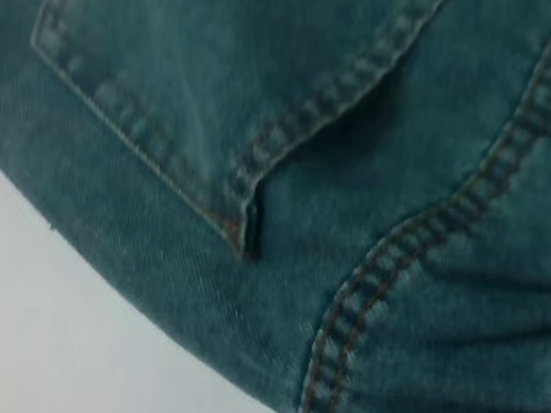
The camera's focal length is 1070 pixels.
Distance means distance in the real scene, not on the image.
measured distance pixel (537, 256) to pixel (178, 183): 9.8 centimetres
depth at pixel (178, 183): 28.4 centimetres
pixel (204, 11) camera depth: 28.6 centimetres
